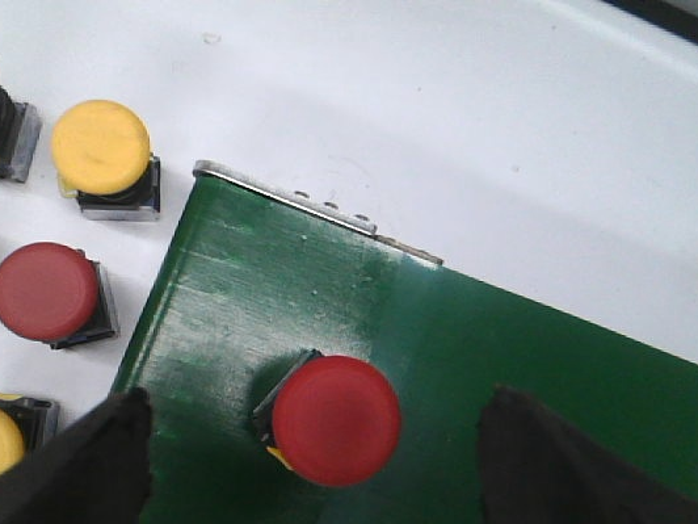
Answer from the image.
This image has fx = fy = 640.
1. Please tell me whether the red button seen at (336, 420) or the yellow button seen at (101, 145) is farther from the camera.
the yellow button
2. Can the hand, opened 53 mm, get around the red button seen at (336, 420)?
yes
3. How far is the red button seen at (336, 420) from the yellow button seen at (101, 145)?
5.8 in
